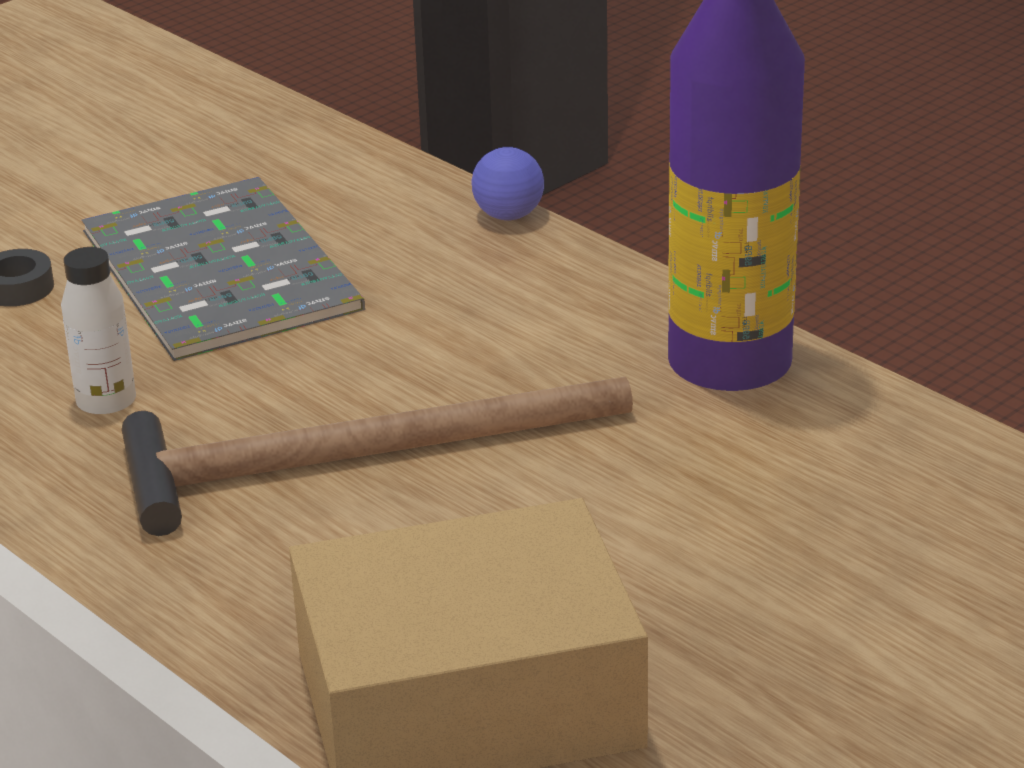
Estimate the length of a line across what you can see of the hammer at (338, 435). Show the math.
True size: about 34.1 cm
Edges: (131, 477), (626, 378)
Size in the image = sqrt((626 - 131)^2 + (477 - 378)^2) = 505 px
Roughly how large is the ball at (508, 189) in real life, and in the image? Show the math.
True size: about 5.6 cm
Edges: (508, 147), (508, 219)
Size in the image = 219 - 147 = 72 px
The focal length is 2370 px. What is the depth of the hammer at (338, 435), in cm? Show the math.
Depth = focal length * true size / size in the image = 2370 * 34.1 / 505 = 160.0 cm
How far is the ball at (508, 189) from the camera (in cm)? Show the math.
Depth = focal length * true size / size in the image = 2370 * 5.6 / 72 = 184.3 cm
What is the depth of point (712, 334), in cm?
162.7
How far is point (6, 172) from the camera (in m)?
1.957
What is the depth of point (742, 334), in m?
1.624
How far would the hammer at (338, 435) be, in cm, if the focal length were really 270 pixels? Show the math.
Depth = focal length * true size / size in the image = 270 * 34.1 / 505 = 18.2 cm
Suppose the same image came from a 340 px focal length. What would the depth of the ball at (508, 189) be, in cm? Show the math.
Depth = focal length * true size / size in the image = 340 * 5.6 / 72 = 26.4 cm
